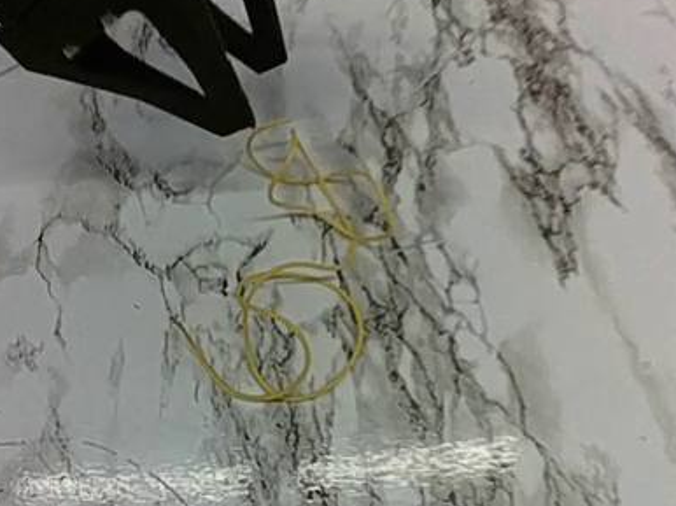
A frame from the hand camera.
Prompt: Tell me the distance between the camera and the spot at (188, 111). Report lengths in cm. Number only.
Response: 19.9

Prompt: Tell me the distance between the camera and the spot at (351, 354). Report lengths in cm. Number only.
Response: 23.8

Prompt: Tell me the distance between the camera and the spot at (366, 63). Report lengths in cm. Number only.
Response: 29.0

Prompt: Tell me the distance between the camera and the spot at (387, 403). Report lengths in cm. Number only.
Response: 23.3

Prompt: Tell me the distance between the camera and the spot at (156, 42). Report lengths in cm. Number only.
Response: 28.4

